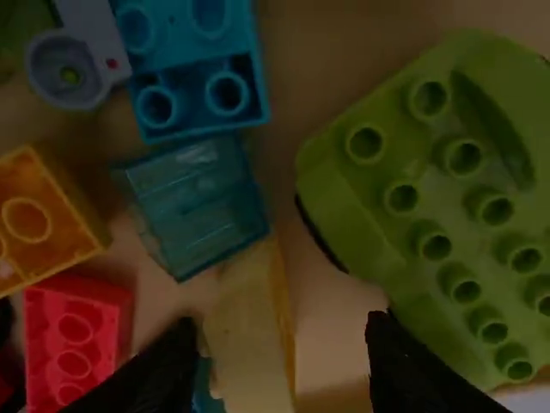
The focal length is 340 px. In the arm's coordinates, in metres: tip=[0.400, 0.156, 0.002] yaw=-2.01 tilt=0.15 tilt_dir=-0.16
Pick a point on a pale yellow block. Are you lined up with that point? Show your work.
Pale yellow block: at (247, 340)
Going straight down, the gripper lands at: (284, 331)
Offset right in the picture ≈ -0.009 m
Offset up in the picture ≈ 0.005 m (measured in the arm's xy plane; from this camera angle, the point appears below the landing spot)
Picture right, in the arm's axes = (cos(yaw), sin(yaw)) = (cos(-2.01), sin(-2.01)) = (-0.425, -0.905)
Picture up, in the arm's axes = (-sin(yaw), cos(yaw)) = (0.905, -0.425)
Move = offset right · picture right + offset up · picture up = -0.009 · (-0.425, -0.905) + 0.005 · (0.905, -0.425) = (0.008, 0.006) m
Target = tip + move = (0.400, 0.156) + (0.008, 0.006) = (0.408, 0.162) m
Length of the move = √(0.008² + 0.006²) = 0.010 m
Lined up (within 0.02 m)? 0.010 < 0.02, so yes
